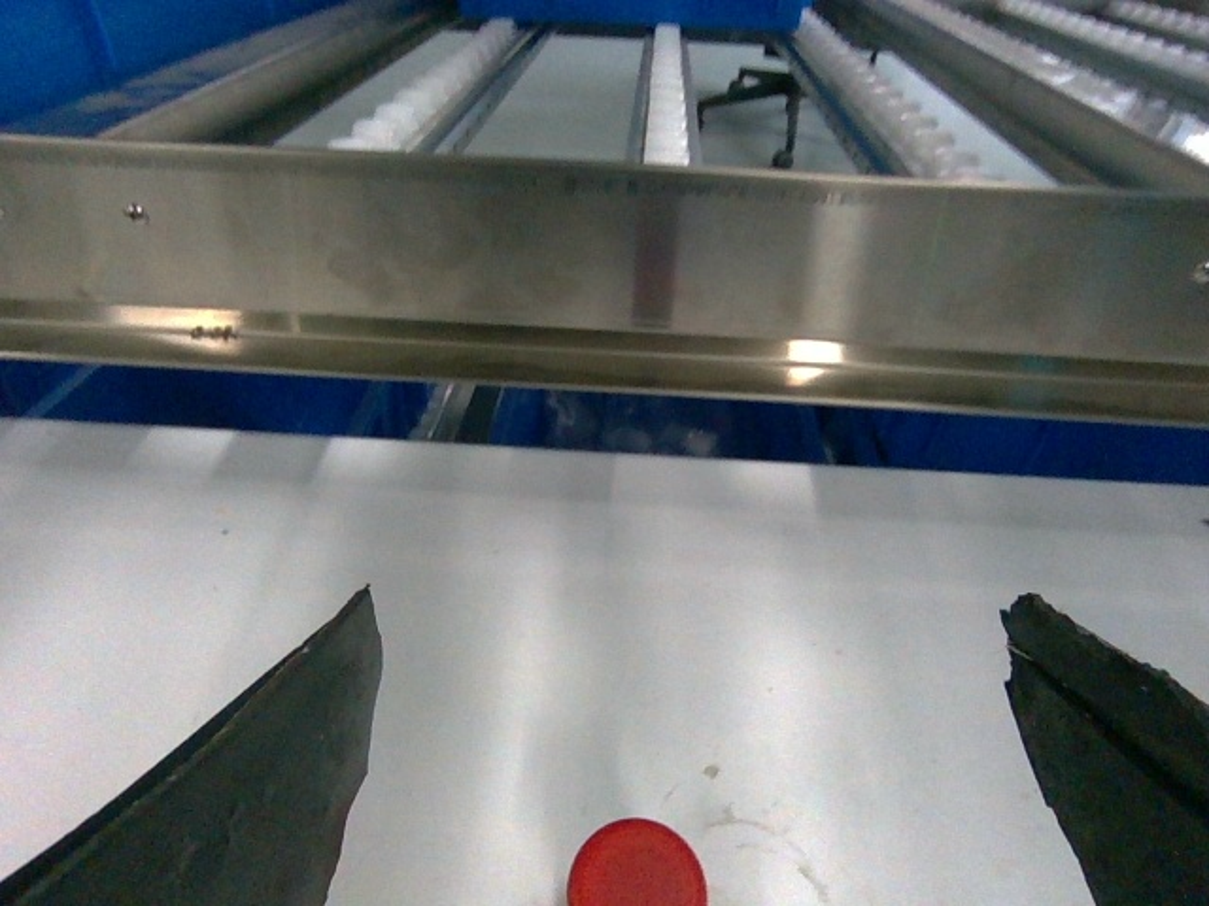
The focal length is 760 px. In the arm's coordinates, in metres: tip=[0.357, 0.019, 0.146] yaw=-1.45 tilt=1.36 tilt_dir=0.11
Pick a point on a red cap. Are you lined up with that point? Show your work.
Red cap: at (637, 869)
Going straight down, the gripper lands: below the picture
Error right in the picture ≈ -0.002 m
Error up in the picture ≈ 0.018 m
Picture right, in the arm's axes = (cos(yaw), sin(yaw)) = (cos(-1.45), sin(-1.45)) = (0.121, -0.993)
Picture up, in the arm's axes = (-sin(yaw), cos(yaw)) = (0.993, 0.121)
Move = error right * picture right + error up * picture up = -0.002 * (0.121, -0.993) + 0.018 * (0.993, 0.121) = (0.018, 0.004) m
Target = tip + move = (0.357, 0.019) + (0.018, 0.004) = (0.375, 0.023) m
Distance to move = sqrt(0.018^2 + 0.004^2) = 0.018 m
Lined up (within 0.02 m)? 0.018 < 0.02, so yes
